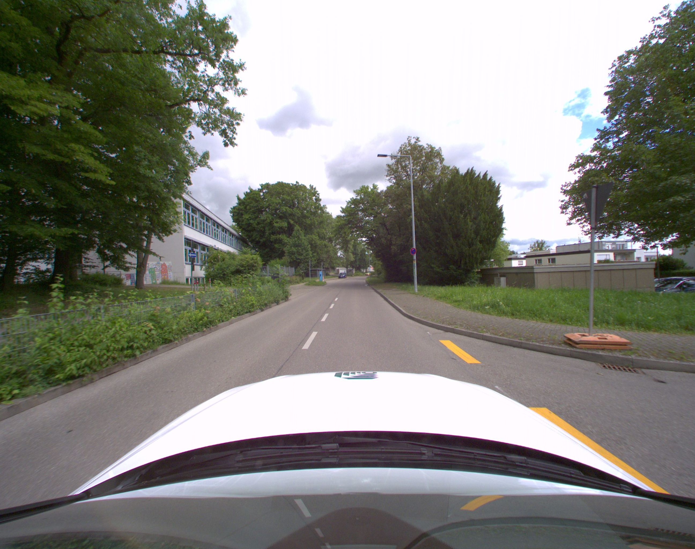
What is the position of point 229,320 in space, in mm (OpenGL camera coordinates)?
(-3761, -1451, -7990)

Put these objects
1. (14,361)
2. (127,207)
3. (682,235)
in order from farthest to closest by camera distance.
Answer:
(127,207)
(682,235)
(14,361)

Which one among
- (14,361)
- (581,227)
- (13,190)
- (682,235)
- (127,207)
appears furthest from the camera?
(581,227)

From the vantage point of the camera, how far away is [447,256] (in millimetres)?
18061

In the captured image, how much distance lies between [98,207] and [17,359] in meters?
8.66

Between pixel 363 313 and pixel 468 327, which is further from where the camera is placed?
pixel 363 313

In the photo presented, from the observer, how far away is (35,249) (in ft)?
34.7

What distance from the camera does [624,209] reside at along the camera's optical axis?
10.6 m

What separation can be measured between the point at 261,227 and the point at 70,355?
49.5 meters

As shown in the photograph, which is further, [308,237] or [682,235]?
[308,237]

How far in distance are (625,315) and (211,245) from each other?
3810 cm

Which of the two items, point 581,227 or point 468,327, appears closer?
point 468,327

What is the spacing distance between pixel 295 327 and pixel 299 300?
303 inches

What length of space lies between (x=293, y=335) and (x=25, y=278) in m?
14.6

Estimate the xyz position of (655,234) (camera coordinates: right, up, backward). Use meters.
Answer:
(12.20, 1.54, -10.45)

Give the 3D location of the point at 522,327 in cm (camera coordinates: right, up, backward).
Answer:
(415, -131, -634)

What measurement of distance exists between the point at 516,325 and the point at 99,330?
8510 mm

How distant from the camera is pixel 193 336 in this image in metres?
6.20

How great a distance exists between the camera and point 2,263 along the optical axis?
1037 cm

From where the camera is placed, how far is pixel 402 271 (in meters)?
31.8

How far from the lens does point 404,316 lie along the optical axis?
9.18 m

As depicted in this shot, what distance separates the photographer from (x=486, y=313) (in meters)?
8.16

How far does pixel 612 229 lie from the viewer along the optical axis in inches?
1001
